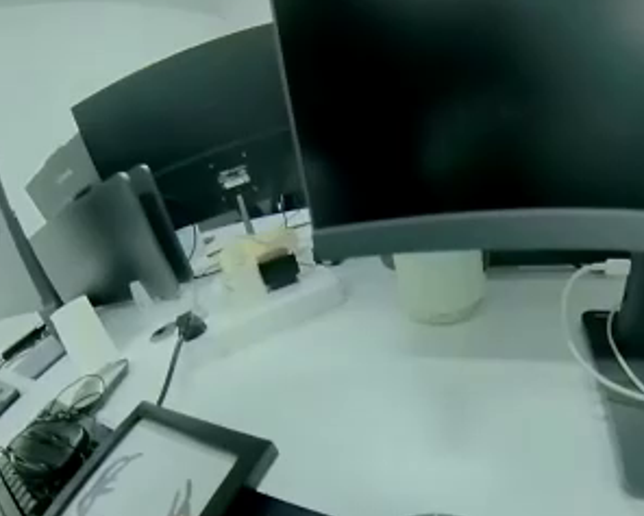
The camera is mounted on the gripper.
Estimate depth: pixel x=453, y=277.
11.2 inches
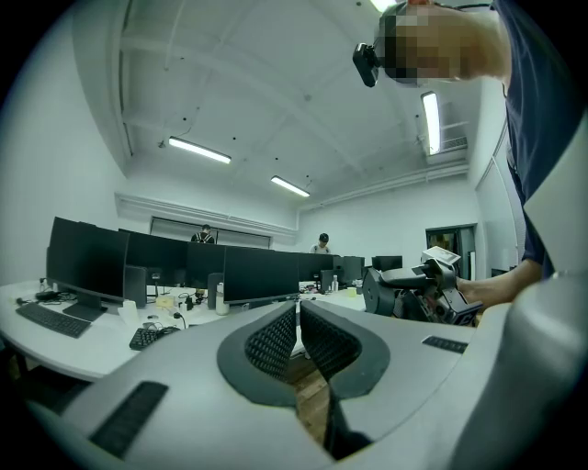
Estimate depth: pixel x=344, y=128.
85.0 inches
